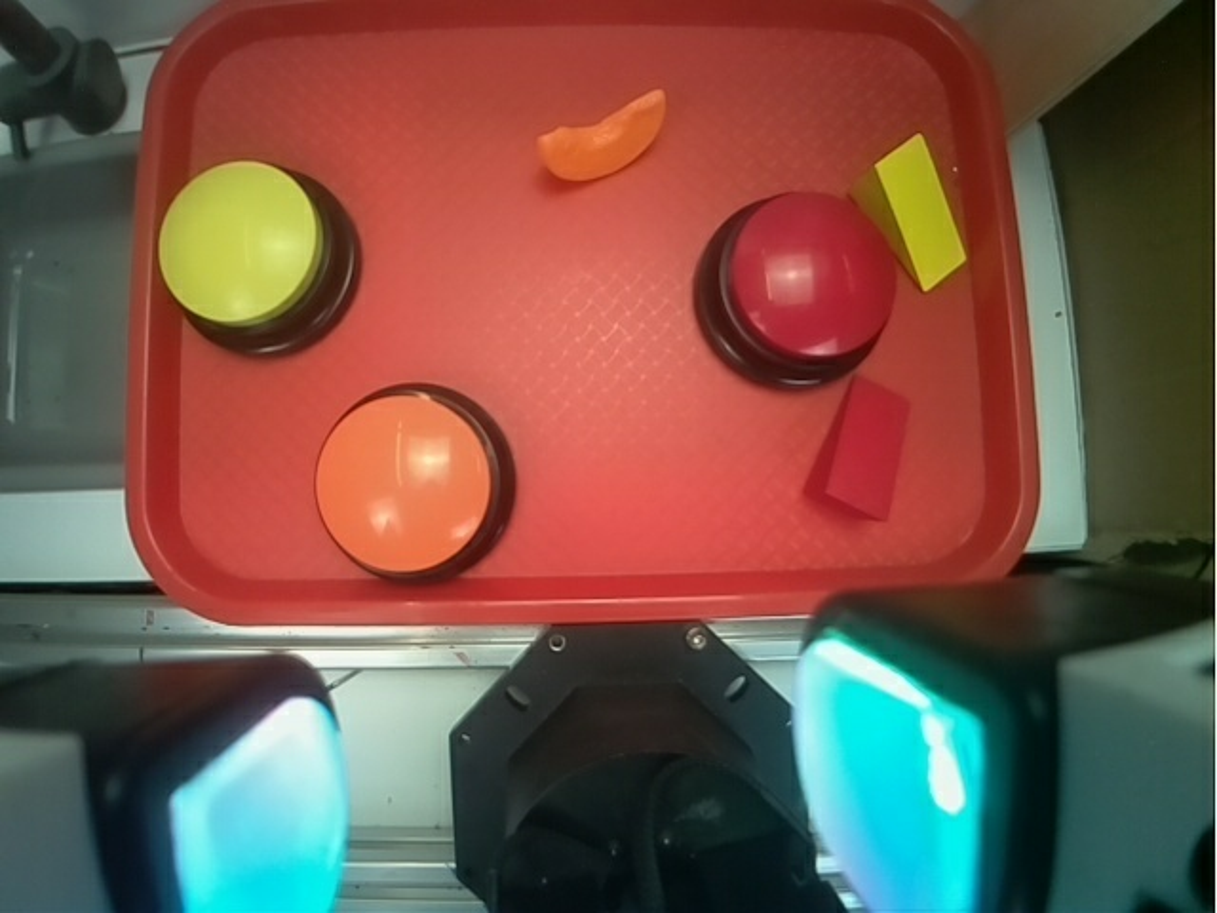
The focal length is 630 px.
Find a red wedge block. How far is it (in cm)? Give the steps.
Position in the image: (860, 446)
Edges: (830, 434), (899, 460)
Apparent size = sqrt((899 - 830)**2 + (460 - 434)**2) = 74 px
Real size ~ 3.5 cm
Depth = focal length * real size / apparent size = 630 * 3.5 / 74 = 29.8 cm
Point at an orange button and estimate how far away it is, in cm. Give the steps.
Position in the image: (404, 482)
Edges: (336, 425), (469, 543)
Apparent size = sqrt((469 - 336)**2 + (543 - 425)**2) = 178 px
Real size ~ 7.1 cm
Depth = focal length * real size / apparent size = 630 * 7.1 / 178 = 25.1 cm
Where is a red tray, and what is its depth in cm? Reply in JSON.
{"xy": [571, 326], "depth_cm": 29.1}
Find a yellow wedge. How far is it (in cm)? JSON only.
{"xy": [911, 208], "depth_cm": 27.8}
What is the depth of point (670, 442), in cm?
28.9
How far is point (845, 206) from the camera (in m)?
0.261
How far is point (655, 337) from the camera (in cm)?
29.1
